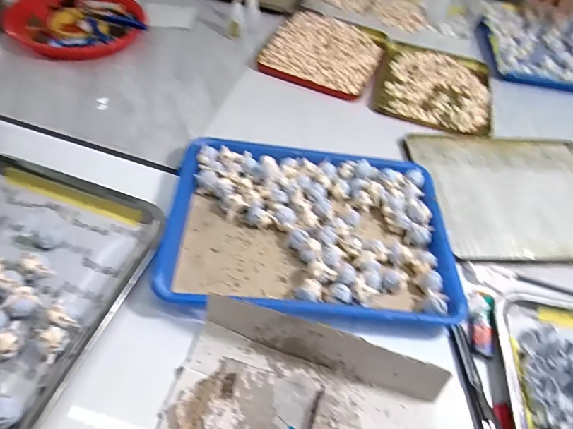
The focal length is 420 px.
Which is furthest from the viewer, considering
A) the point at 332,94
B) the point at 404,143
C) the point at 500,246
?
the point at 332,94

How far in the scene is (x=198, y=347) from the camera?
0.407 meters

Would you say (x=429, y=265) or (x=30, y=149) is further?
(x=30, y=149)

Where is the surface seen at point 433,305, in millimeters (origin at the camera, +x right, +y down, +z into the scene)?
(158, 98, 454)

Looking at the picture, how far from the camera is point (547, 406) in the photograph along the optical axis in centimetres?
40.2

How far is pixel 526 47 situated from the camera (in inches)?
32.92

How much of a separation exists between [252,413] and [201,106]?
1.449 feet

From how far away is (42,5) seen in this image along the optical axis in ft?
2.392

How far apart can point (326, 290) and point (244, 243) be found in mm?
112

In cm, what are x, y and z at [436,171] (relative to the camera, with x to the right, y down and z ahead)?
(21.7, -6.2, 61.3)

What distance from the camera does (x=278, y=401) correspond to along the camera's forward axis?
0.385m

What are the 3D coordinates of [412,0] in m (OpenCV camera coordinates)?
(0.285, -0.483, 0.952)

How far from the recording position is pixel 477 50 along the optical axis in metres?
0.826

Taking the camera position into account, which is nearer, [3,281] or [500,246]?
[3,281]

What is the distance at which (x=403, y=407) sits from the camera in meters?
0.398

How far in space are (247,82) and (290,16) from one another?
22.5 centimetres

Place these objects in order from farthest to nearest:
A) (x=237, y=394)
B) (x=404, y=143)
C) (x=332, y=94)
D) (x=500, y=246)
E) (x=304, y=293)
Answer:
(x=332, y=94), (x=404, y=143), (x=500, y=246), (x=304, y=293), (x=237, y=394)

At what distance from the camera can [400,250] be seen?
0.489 m

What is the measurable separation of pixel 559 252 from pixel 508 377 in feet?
0.661

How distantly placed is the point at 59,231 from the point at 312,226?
0.280 metres

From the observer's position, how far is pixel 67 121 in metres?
0.584

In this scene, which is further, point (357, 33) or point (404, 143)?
point (357, 33)

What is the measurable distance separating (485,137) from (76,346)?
0.627 meters
